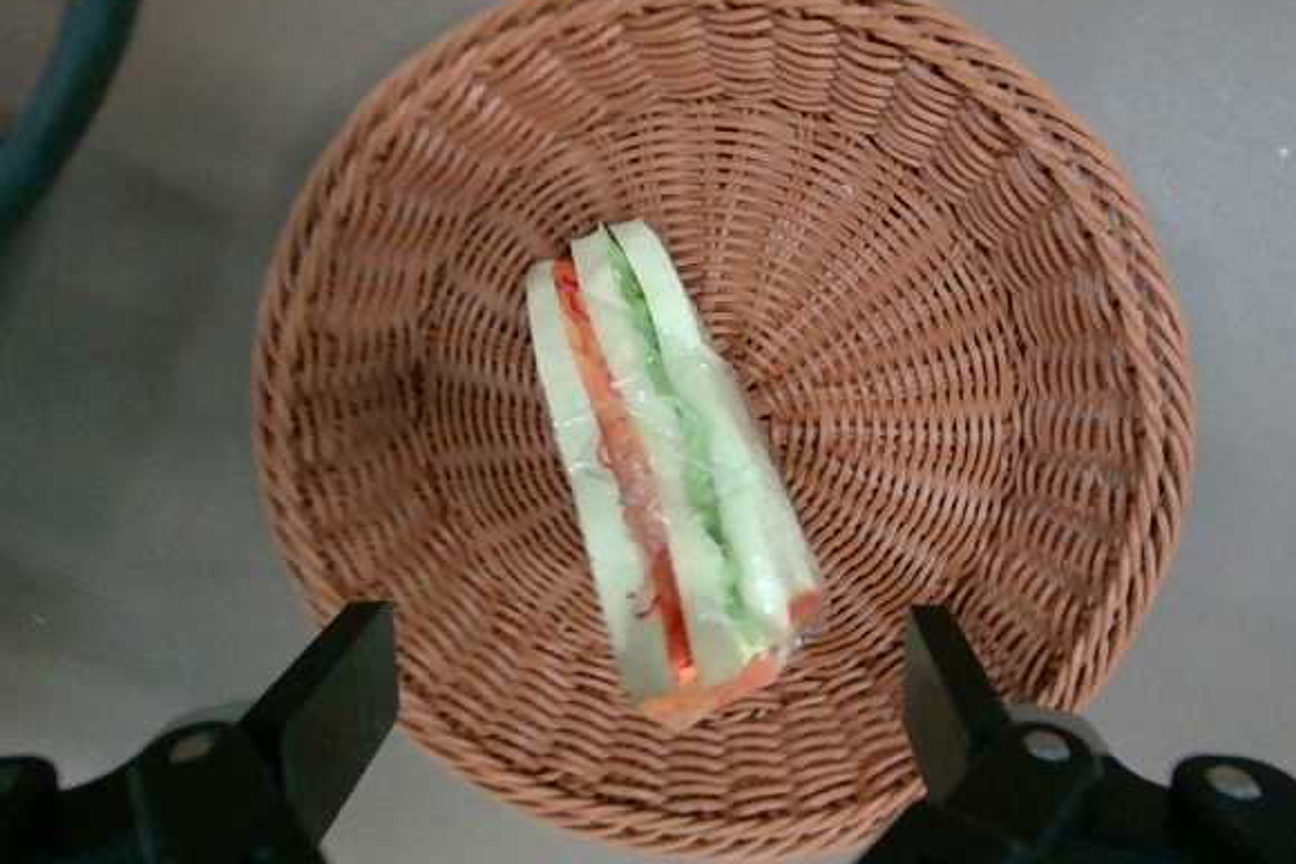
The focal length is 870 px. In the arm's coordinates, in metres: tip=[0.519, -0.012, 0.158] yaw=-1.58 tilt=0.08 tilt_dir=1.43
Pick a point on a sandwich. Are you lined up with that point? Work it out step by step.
Sandwich: pixel (664, 474)
Going straight down, the gripper lands at: (688, 519)
Gap right in the picture ≈ -0.007 m
Gap up in the picture ≈ 0.008 m
Picture right, in the arm's axes = (cos(yaw), sin(yaw)) = (cos(-1.58), sin(-1.58)) = (-0.009, -1.000)
Picture up, in the arm's axes = (-sin(yaw), cos(yaw)) = (1.000, -0.009)
Move = gap right * picture right + gap up * picture up = -0.007 * (-0.009, -1.000) + 0.008 * (1.000, -0.009) = (0.008, 0.007) m
Target = tip + move = (0.519, -0.012) + (0.008, 0.007) = (0.527, -0.005) m
Distance to move = sqrt(0.008^2 + 0.007^2) = 0.011 m
Lined up (within 0.02 m)? 0.011 < 0.02, so yes
